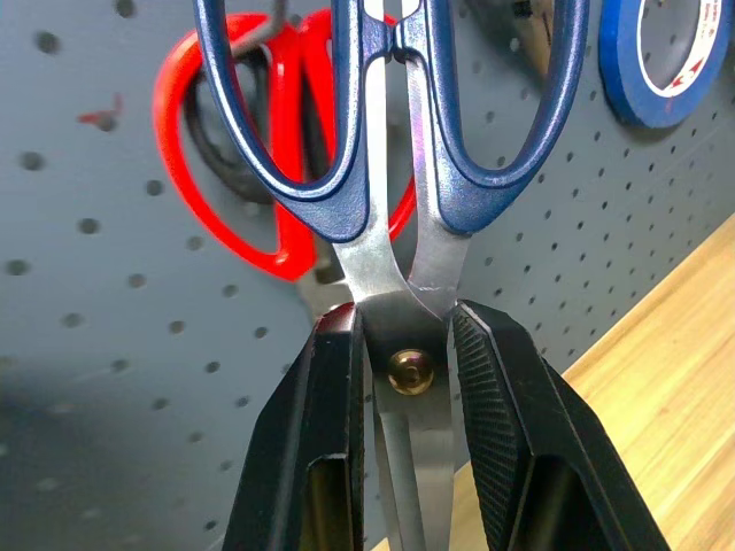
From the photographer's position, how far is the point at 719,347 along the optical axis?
30.0 centimetres

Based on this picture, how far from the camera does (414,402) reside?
101 mm

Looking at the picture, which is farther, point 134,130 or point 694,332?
point 694,332

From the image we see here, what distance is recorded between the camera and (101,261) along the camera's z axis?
152mm

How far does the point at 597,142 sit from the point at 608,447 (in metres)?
0.240

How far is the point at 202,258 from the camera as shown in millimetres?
167

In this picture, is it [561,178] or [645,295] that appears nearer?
[561,178]

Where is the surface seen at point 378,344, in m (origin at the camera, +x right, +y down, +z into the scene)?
(0.003, 0.014, 0.096)

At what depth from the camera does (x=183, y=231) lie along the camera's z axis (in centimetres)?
15.9

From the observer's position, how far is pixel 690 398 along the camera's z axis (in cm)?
28.3

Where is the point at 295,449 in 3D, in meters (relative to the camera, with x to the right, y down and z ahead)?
(-0.010, 0.024, 0.063)

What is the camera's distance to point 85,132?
0.135m

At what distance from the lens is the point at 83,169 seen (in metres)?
0.138

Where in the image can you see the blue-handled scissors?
(395, 150)

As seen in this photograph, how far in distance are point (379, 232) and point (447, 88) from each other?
0.030 m

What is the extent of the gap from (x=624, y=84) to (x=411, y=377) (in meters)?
0.222

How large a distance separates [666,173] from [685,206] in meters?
0.049

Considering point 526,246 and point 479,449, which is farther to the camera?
point 526,246
